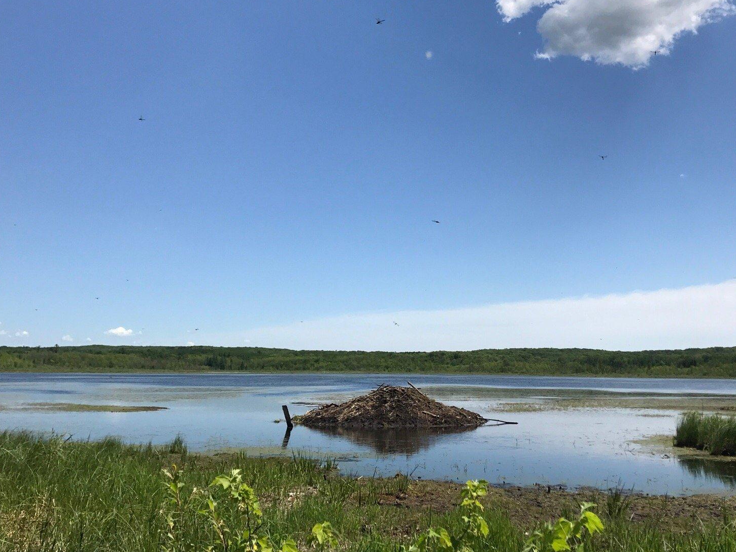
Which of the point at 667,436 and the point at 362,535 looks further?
the point at 667,436

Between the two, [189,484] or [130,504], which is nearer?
[130,504]

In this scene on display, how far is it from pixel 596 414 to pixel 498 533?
3121 cm

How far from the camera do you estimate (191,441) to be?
24356 mm

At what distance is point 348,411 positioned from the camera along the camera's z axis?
3136cm

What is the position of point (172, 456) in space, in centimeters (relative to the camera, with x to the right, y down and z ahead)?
(-511, 481, 1730)

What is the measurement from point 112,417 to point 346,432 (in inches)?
513

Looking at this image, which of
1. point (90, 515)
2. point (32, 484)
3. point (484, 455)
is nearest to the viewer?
point (90, 515)

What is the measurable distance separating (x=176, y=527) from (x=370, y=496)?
6.51 meters

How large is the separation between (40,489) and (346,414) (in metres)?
22.2

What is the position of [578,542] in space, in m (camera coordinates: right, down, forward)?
(1.40, 1.77, 4.08)

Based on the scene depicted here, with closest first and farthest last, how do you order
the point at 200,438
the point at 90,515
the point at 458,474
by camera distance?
the point at 90,515 → the point at 458,474 → the point at 200,438

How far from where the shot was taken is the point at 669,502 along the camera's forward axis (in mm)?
13071

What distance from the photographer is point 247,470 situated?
47.7 feet

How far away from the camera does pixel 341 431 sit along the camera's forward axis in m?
29.8

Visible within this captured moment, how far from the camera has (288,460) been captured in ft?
58.7

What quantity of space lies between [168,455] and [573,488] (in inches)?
419

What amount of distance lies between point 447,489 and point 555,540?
13.0 meters

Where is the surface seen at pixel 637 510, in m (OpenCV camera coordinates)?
(5.32, 4.62, 11.96)

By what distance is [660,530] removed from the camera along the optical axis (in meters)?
9.58

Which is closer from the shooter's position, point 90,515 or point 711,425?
point 90,515

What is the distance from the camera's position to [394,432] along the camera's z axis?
96.1 feet

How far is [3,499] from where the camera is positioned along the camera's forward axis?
913cm
